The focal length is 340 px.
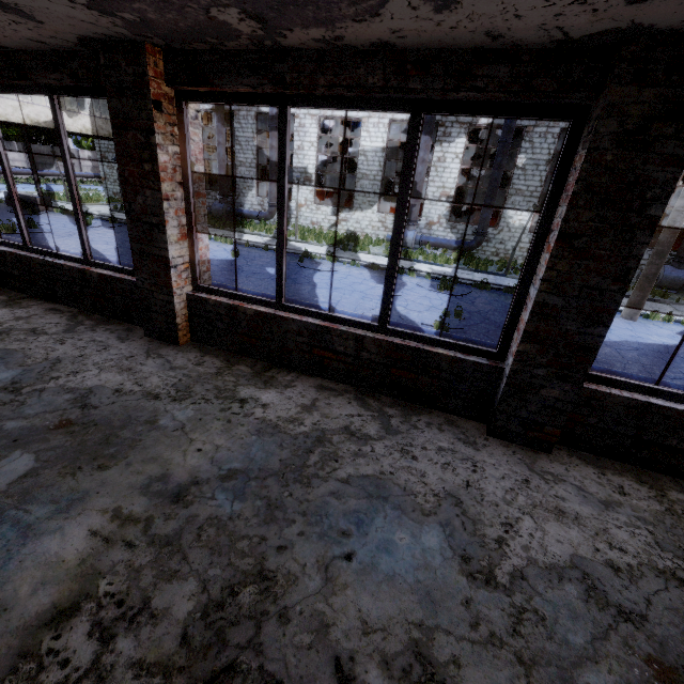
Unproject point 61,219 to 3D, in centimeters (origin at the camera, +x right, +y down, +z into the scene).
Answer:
(-1533, -669, 1869)

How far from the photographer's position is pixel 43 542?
212cm

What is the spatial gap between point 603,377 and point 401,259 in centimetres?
1536

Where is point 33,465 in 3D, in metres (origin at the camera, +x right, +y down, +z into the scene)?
(-2.37, 0.95, 2.63)

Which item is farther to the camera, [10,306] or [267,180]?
[267,180]

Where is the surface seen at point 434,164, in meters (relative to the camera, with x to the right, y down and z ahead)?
(5.39, -10.37, 19.92)

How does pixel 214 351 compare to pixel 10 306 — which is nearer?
pixel 214 351

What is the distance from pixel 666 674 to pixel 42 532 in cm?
370

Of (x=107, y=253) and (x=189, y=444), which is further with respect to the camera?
(x=107, y=253)

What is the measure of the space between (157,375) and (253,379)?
1.08 meters

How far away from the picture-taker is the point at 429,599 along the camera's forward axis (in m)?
2.05

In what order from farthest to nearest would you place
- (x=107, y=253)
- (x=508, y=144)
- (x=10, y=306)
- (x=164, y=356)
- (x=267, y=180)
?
(x=267, y=180) → (x=508, y=144) → (x=107, y=253) → (x=10, y=306) → (x=164, y=356)

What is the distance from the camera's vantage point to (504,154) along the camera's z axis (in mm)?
17609

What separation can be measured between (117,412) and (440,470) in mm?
3071

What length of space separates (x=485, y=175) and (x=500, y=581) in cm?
6344

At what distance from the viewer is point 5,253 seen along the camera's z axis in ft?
17.8

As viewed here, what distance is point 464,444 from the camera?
11.0 ft

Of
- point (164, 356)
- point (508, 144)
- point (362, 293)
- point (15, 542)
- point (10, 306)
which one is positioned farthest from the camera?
point (508, 144)

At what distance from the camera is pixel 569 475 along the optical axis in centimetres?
311

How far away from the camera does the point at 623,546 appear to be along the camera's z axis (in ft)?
8.21

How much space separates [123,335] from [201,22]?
12.1 ft

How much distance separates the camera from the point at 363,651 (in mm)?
1790

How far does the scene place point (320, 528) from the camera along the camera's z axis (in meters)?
2.39
